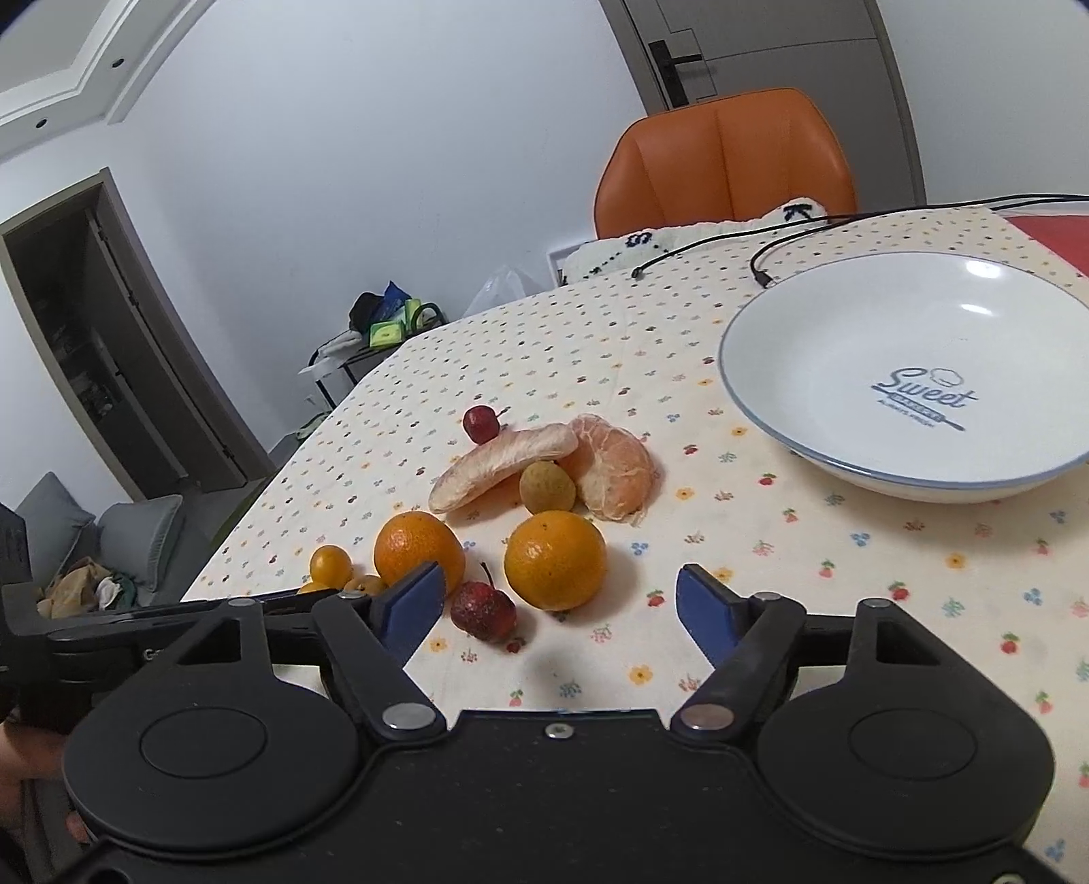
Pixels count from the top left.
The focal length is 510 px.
The small orange at pixel [331, 566] sits 24.3 centimeters from the camera.
The fruit at pixel [553, 563] has a width of 3.7 centimeters.
Checking the white bowl against the fruit at pixel [553, 563], the one with less depth is the fruit.
In reality, the peeled pomelo segment at pixel [610, 468] is 3.5 centimeters wide.
